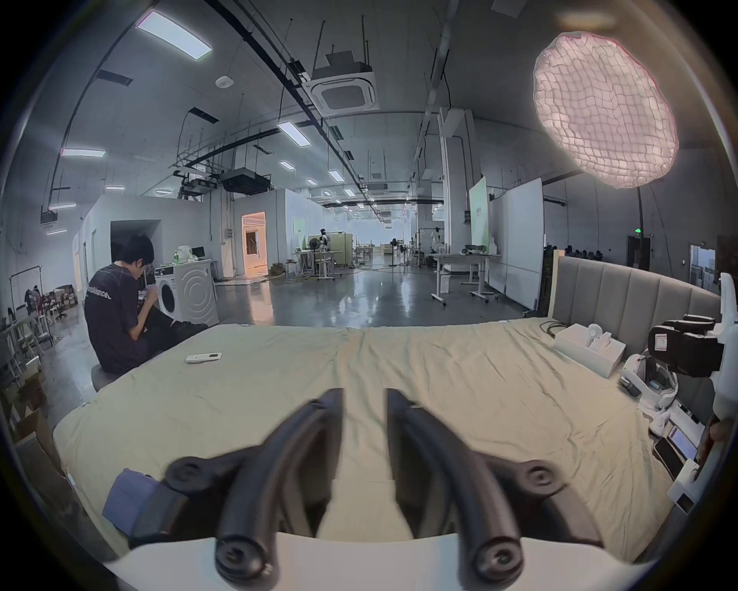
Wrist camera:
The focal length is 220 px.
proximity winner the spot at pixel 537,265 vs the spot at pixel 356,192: spot at pixel 537,265
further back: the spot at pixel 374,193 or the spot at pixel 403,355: spot at pixel 374,193
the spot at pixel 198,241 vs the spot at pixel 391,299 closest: spot at pixel 391,299
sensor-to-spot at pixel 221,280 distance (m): 6.3
